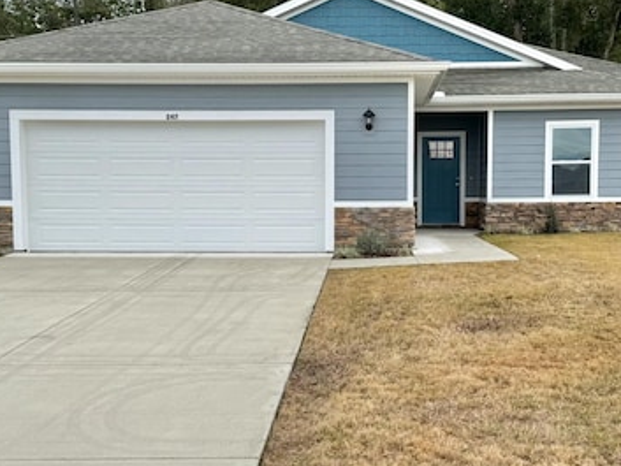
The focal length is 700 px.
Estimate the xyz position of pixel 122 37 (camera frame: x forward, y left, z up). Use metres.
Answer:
(11.60, 3.05, 3.19)

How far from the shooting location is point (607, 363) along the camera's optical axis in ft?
16.1

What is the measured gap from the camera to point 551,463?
11.1 ft

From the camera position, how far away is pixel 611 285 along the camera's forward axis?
749 cm

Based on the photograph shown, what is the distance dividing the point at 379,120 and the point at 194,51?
2.98 meters

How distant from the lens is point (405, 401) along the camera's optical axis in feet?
14.3

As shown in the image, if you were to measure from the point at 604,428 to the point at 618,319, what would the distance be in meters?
2.59

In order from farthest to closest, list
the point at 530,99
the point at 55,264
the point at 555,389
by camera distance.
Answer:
the point at 530,99 > the point at 55,264 > the point at 555,389

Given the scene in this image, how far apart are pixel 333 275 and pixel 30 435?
519 centimetres

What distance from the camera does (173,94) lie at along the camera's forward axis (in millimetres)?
10495

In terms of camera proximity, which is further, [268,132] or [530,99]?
[530,99]

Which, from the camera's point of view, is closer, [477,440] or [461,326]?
[477,440]

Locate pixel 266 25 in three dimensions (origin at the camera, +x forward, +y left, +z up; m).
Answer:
(12.08, 0.75, 3.59)

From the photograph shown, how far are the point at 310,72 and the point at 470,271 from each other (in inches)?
146

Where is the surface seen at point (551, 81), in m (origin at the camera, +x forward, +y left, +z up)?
(13.43, -4.77, 2.99)

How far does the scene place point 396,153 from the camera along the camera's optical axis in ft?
33.9

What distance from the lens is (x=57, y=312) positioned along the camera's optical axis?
7.22m

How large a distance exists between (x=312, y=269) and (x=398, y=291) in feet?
6.16

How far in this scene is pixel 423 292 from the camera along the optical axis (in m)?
7.51

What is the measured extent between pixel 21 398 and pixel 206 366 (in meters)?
1.23

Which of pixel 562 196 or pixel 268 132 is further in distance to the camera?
pixel 562 196

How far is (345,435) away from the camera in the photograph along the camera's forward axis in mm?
3888

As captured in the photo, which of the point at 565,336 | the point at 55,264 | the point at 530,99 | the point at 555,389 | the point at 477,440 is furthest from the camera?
the point at 530,99
